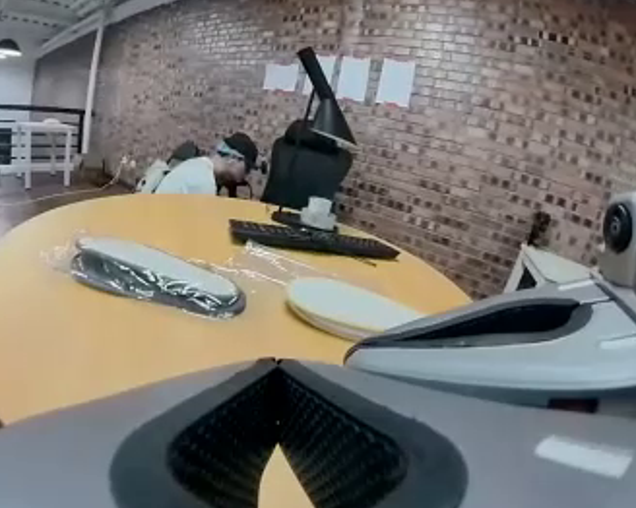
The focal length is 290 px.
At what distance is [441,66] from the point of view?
1.545 metres

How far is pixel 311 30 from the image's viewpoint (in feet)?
5.951

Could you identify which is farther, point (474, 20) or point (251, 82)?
point (251, 82)

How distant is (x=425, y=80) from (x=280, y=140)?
0.993 m

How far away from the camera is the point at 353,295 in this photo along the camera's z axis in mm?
473

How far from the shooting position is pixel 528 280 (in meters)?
1.626

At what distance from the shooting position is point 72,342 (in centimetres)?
25.0

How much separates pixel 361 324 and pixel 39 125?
3.901m

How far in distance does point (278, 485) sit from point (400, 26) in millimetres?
2213

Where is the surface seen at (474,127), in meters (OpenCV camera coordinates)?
(0.941, -0.721, 1.563)

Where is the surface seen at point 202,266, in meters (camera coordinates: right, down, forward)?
(-0.204, 0.025, 0.495)

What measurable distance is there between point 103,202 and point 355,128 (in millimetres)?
1643

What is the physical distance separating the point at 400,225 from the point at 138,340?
1790 millimetres

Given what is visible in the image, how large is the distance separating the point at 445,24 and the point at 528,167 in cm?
100.0

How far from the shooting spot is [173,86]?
2.536m

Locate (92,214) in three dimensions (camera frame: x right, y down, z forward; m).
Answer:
(-0.537, -0.085, 0.571)

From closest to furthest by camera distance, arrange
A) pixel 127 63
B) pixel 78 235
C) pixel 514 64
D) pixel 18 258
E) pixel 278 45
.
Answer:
pixel 18 258 < pixel 78 235 < pixel 514 64 < pixel 278 45 < pixel 127 63

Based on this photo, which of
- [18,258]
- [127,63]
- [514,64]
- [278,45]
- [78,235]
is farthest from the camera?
[127,63]

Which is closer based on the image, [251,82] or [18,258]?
[18,258]

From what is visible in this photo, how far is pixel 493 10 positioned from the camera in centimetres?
130.6

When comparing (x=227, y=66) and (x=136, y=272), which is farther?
(x=227, y=66)

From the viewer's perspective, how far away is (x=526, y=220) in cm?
156.1

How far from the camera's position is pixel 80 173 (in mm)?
3179
